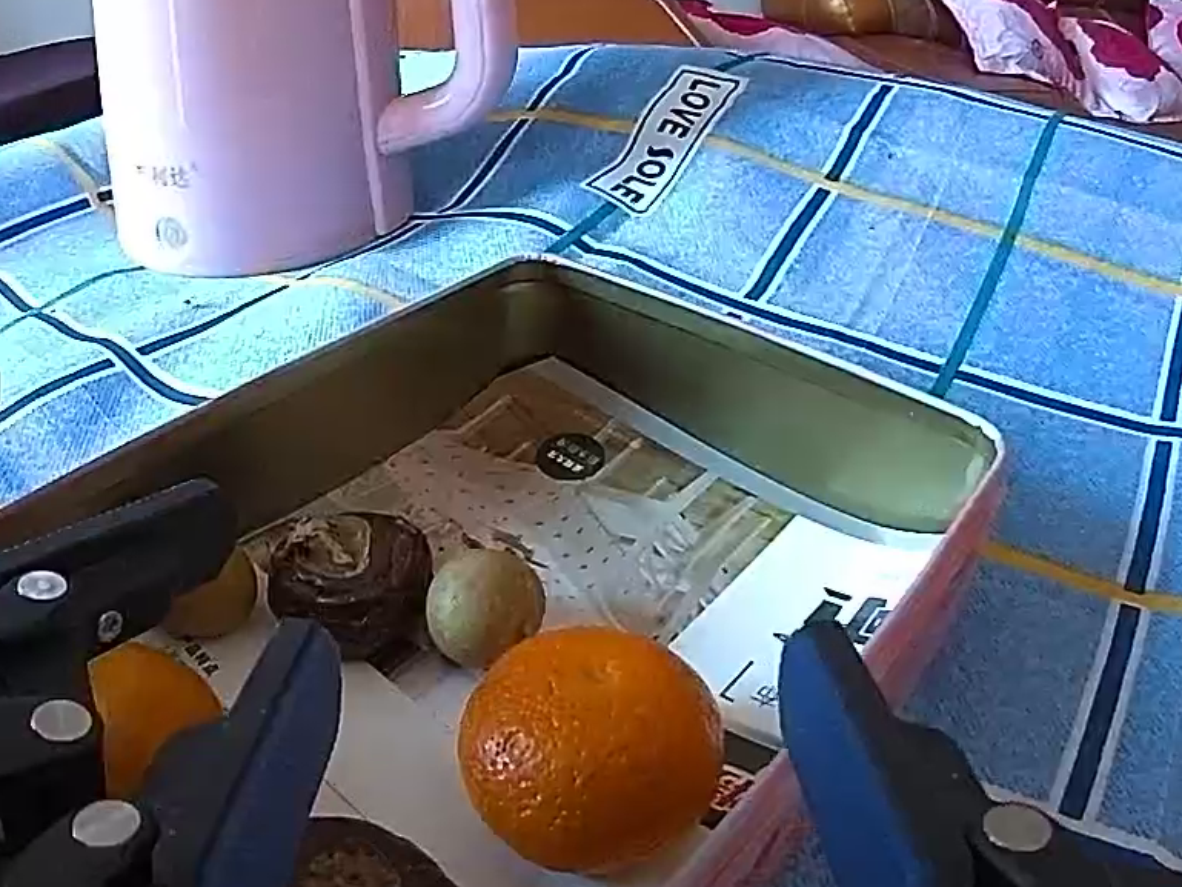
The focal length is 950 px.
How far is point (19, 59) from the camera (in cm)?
173.2
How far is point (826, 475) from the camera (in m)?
0.24
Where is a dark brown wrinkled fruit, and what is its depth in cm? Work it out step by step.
Pixel: (358, 572)
Edge pixels: (285, 535), (418, 612)
Apparent size = √((418 − 285)² + (612 − 535)²) = 154 px
Real size ≈ 3.4 cm
Distance = focal length × real size / apparent size = 950 × 3.4 / 154 = 21.0 cm
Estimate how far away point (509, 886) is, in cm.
15.3
